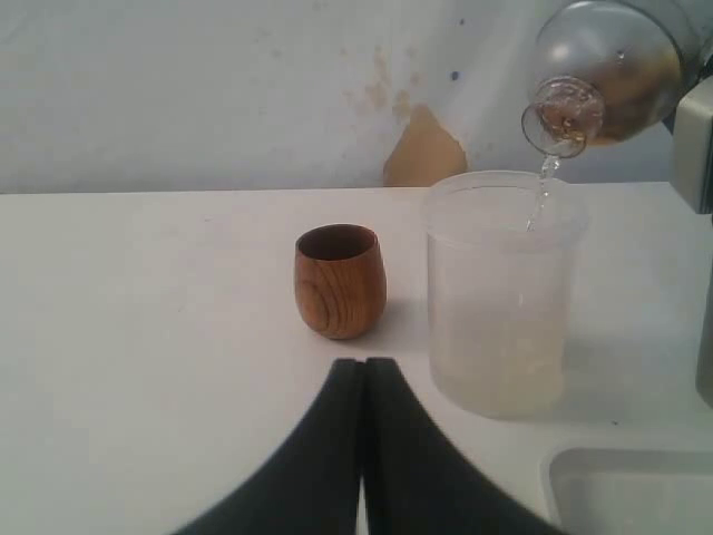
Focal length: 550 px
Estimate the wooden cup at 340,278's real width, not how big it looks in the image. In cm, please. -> 7.1 cm
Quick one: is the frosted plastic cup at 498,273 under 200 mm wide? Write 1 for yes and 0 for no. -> 1
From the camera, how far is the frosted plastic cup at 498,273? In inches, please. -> 12.3 in
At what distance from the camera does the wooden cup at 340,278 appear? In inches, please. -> 15.9 in
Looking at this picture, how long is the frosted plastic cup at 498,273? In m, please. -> 0.164 m
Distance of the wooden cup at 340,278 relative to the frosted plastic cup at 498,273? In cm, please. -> 13.0 cm
